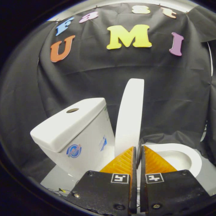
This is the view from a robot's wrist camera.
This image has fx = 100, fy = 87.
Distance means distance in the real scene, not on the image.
1. Give me the direct distance from the point at (76,147) to the point at (163,112). A rough figure will do.
96 centimetres
2. which of the point at (74,59) and the point at (163,112) does the camera see from farther away
The point at (163,112)
3. Say the depth of the point at (80,132). A rough figure will do.
26 centimetres
4. Next: the point at (180,48) or the point at (100,120), which is closer to the camera?
The point at (100,120)
5. Give the depth of the point at (76,147) relative to the camera. A rough figure will do.
22 centimetres
6. From the point at (180,48), how far is the point at (74,59)? A rough figure will do.
102 centimetres
7. For this image, determine the depth of the point at (119,98). A rough figure will do.
95 centimetres
